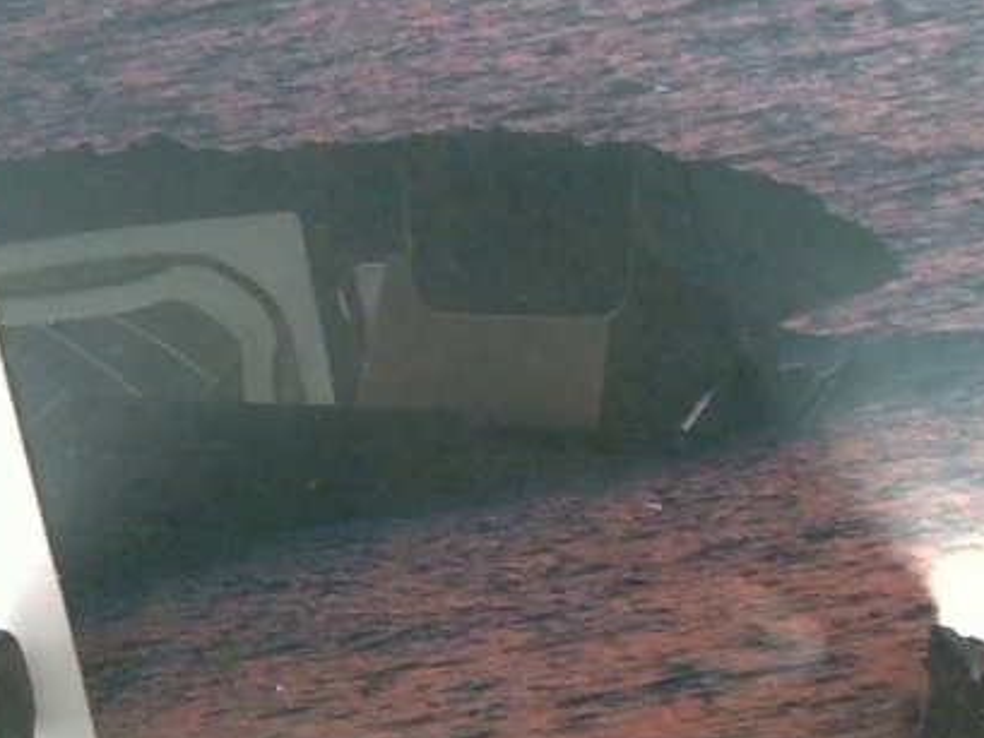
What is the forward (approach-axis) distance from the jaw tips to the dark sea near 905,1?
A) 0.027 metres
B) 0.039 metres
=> A)
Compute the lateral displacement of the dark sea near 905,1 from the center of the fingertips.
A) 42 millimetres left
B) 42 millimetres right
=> B)
